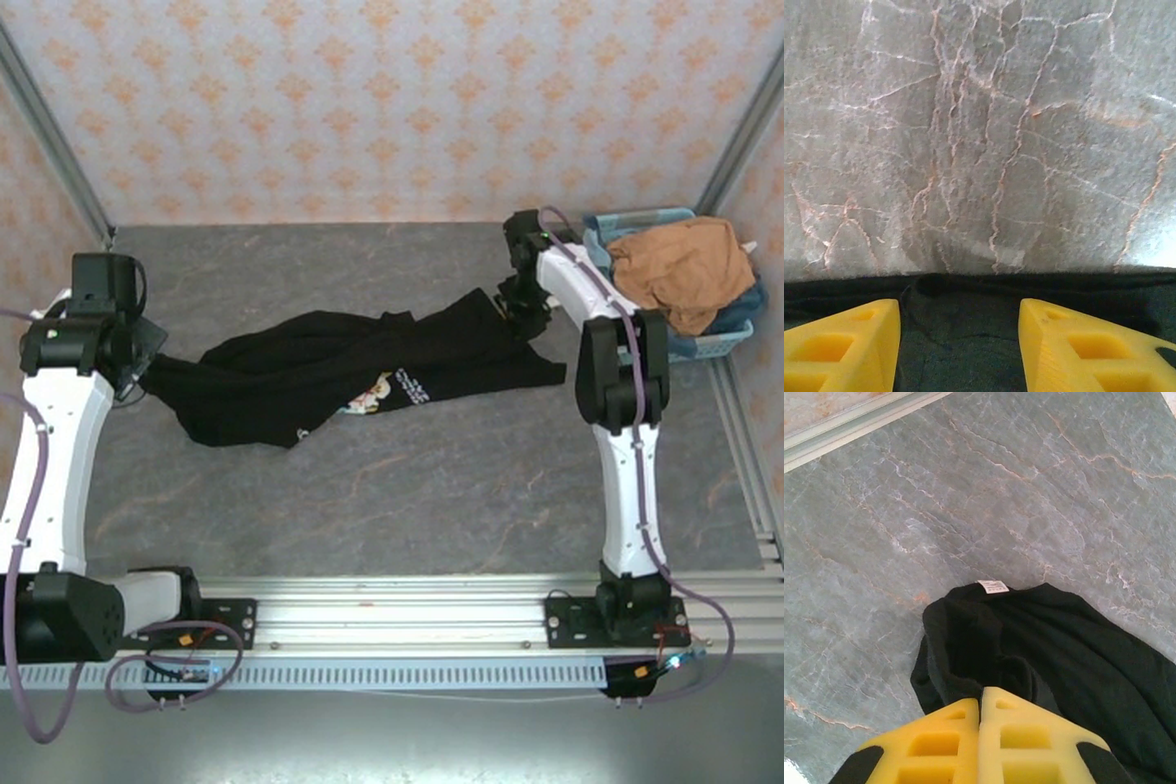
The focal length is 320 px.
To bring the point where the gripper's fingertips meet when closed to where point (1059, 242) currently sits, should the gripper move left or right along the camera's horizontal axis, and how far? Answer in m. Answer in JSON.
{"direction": "right", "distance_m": 0.029}

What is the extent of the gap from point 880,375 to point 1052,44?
8.5 centimetres

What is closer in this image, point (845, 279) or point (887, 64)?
point (887, 64)

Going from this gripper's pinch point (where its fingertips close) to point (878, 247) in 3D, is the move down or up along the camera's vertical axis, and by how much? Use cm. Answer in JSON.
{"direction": "up", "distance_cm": 1.8}

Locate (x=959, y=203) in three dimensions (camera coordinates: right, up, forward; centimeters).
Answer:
(-0.6, -0.2, 9.2)

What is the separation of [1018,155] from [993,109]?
14mm

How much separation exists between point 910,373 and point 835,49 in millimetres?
104

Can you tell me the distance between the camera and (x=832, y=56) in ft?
0.26

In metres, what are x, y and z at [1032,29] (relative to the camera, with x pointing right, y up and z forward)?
(0.012, 0.038, 0.072)

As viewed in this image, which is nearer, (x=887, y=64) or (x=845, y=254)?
(x=887, y=64)

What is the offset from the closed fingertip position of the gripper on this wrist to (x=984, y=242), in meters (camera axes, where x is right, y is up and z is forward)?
(0.007, 0.021, 0.002)

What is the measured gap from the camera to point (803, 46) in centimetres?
8.0

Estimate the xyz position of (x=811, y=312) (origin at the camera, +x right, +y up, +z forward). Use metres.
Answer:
(-0.058, -0.040, 0.107)

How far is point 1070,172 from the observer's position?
8.4 cm

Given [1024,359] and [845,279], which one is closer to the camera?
[1024,359]

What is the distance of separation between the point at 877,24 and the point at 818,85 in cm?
2.3

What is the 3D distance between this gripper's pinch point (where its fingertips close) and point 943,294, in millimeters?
10

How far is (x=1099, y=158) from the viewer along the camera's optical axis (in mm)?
82

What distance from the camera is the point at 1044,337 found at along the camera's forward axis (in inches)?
2.75

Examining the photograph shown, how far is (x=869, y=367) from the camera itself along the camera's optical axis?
64mm

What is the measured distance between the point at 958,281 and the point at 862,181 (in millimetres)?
42

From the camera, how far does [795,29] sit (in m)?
0.08

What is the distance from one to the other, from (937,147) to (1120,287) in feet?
0.21

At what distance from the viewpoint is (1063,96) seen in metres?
0.08

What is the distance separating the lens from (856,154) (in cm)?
9.0
